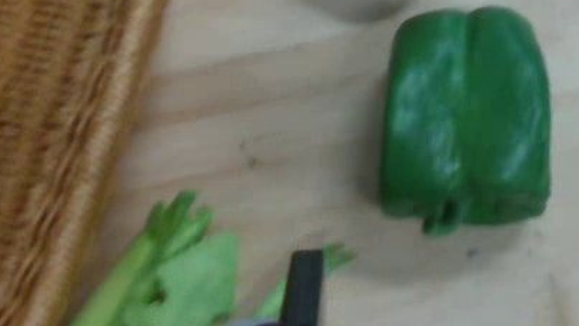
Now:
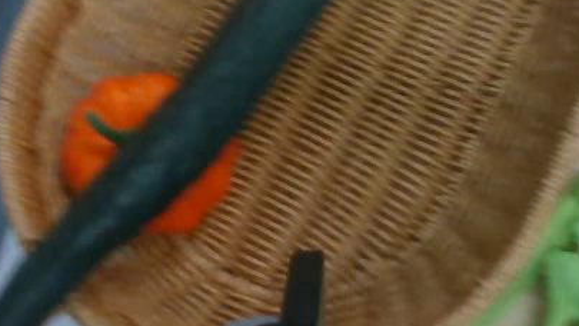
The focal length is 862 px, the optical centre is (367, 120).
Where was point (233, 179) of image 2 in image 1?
out of view
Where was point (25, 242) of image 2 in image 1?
out of view
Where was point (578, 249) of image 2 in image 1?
[164, 296]
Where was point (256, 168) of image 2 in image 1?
out of view
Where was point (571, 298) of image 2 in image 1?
out of view
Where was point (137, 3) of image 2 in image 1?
out of view
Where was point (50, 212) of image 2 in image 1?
out of view
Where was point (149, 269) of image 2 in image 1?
out of view
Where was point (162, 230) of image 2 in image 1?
out of view
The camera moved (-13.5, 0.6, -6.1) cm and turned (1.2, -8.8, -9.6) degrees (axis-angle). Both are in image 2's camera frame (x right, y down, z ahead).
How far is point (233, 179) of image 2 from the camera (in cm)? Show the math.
In image 1: out of view, so can't triangulate
Depth by eye ≈ 44.7 cm
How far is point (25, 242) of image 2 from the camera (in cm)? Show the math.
In image 1: out of view, so can't triangulate
Depth by eye ≈ 39.2 cm
